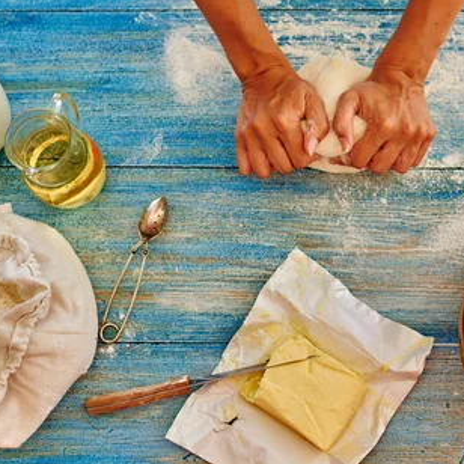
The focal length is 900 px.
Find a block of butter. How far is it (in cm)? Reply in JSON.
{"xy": [308, 392], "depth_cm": 81.1}
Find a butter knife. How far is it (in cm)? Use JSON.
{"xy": [166, 389], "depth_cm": 83.8}
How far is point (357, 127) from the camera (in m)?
0.85
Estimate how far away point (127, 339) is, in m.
0.87
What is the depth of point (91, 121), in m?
0.95
